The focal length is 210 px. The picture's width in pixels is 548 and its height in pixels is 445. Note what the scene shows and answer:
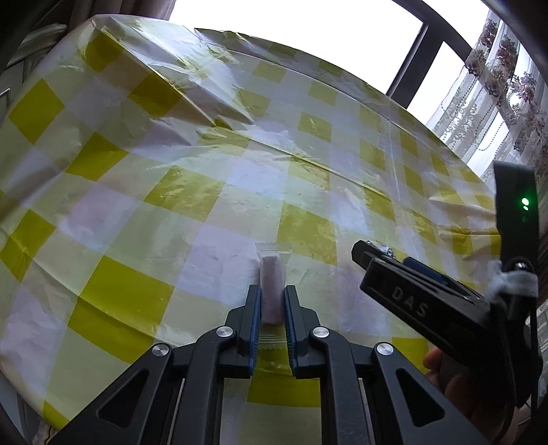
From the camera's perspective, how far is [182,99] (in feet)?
0.663

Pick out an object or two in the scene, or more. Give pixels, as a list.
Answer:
- clear-wrapped pink bar (272, 291)

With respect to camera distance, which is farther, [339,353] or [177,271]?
[177,271]

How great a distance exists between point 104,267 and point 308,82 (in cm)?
43.4

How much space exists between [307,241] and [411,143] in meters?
0.411

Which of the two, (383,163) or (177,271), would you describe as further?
(383,163)

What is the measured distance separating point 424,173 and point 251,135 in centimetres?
37.3

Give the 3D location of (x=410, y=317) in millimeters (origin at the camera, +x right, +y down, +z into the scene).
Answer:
(77, 44, 91)

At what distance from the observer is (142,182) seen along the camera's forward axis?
6.07 inches

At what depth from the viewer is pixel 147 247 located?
0.402ft

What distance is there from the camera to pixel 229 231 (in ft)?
0.508

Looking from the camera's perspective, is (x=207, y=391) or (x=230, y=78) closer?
(x=207, y=391)

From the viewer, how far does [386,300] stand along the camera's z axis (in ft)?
0.348

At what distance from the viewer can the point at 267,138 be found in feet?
0.866

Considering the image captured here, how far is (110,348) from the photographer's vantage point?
0.251ft

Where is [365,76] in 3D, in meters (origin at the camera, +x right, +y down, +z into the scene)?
(0.297, -0.499, 0.469)

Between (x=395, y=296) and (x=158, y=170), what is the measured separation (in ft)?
0.688

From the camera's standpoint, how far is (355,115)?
34.0 centimetres
